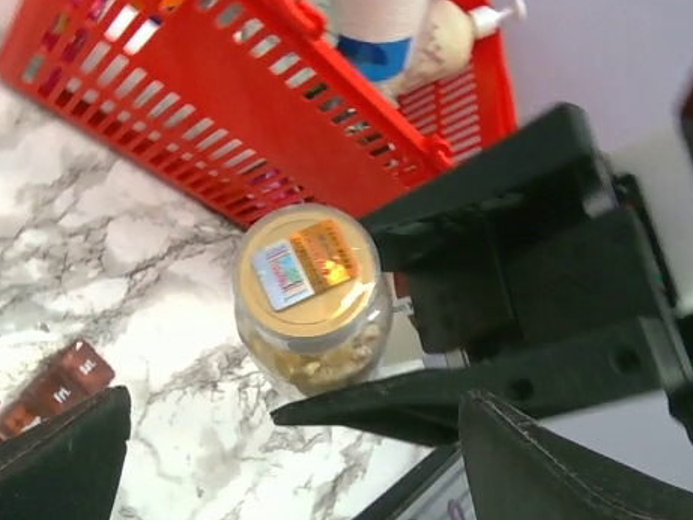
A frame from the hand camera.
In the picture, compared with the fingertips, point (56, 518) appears lower.
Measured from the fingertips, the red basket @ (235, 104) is 35.5cm away.
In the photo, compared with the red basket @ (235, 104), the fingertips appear lower.
